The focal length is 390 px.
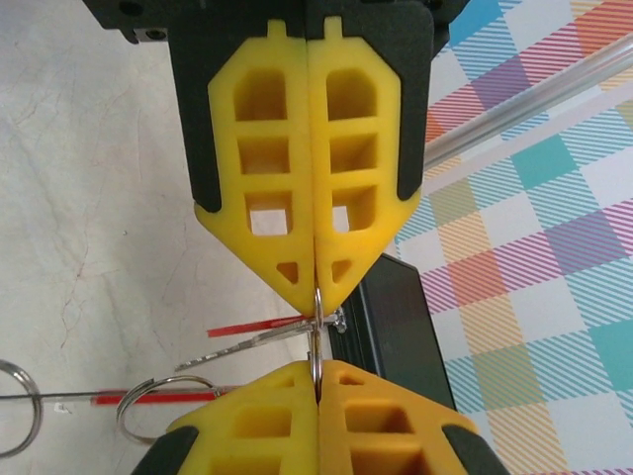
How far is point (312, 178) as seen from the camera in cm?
8.3

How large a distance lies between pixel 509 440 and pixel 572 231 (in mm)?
345

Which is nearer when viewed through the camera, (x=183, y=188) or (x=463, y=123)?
(x=183, y=188)

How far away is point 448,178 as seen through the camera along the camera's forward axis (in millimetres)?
830

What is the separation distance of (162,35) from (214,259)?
0.963ft

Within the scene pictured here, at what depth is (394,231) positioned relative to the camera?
9.0 centimetres

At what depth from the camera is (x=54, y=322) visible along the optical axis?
255 mm

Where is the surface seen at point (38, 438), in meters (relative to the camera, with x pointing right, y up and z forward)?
(-0.160, -0.117, 0.225)

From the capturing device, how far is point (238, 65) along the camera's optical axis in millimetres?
74

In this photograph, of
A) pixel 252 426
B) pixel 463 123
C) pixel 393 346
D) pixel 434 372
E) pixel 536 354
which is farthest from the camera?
pixel 463 123

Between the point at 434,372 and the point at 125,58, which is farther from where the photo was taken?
the point at 434,372

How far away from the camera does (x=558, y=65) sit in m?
0.701

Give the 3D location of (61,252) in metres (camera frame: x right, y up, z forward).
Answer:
(-0.178, -0.010, 0.275)

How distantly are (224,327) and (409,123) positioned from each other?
318 mm

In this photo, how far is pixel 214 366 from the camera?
0.340 meters

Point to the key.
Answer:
[248, 341]

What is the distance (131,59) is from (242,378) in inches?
13.53

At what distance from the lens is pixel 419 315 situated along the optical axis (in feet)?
1.887
